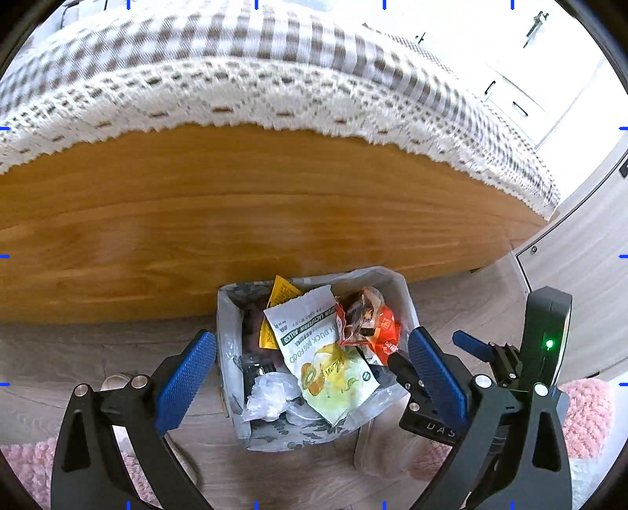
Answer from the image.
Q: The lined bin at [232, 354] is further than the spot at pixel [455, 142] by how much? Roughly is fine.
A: Approx. 0.09 metres.
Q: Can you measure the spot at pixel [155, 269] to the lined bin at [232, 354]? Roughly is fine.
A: Approx. 0.12 metres.
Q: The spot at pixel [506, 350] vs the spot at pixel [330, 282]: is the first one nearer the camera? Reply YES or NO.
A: YES.
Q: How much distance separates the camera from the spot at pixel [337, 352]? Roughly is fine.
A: Approx. 0.30 metres.
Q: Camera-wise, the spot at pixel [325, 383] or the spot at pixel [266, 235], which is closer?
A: The spot at pixel [266, 235].
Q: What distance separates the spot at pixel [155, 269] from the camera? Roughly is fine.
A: Approx. 0.20 metres.
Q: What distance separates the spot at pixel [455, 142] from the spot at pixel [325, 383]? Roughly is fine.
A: Approx. 0.29 metres.
